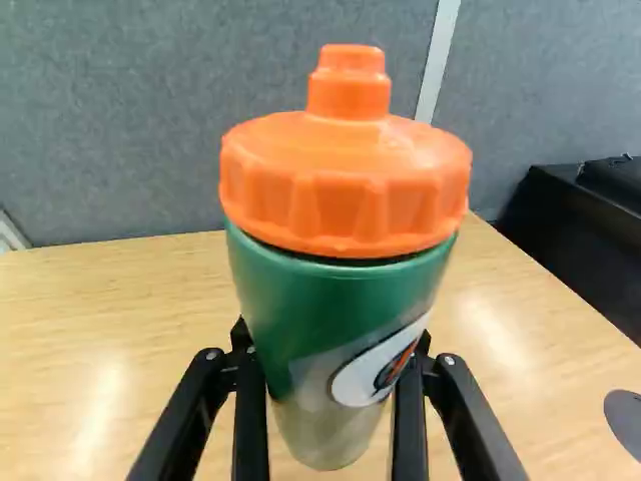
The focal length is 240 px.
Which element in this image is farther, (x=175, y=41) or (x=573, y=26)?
(x=573, y=26)

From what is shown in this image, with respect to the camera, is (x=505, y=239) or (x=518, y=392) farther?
(x=505, y=239)

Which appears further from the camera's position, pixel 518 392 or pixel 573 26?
pixel 573 26

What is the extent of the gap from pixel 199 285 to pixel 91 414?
0.196m

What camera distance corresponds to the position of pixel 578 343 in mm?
333

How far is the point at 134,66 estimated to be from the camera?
1.136 ft

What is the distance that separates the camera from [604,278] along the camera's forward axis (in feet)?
1.598

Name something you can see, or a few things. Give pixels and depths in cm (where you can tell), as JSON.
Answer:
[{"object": "partition", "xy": [140, 111], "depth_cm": 38.3}, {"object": "green bottle", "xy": [337, 300]}]

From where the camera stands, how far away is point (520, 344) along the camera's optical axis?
1.085 ft

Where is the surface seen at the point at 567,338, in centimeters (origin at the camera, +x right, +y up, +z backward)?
(34.5, -12.7, -34.0)

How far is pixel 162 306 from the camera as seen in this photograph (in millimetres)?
361

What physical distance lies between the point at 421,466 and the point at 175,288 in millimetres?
422

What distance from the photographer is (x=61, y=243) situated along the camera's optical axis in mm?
476

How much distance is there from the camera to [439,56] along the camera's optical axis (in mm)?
431

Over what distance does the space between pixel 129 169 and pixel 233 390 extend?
19.73 inches

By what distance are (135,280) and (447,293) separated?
0.527 meters

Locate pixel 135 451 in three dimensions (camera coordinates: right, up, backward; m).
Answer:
(-0.190, -0.195, -0.224)

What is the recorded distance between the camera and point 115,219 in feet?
1.570
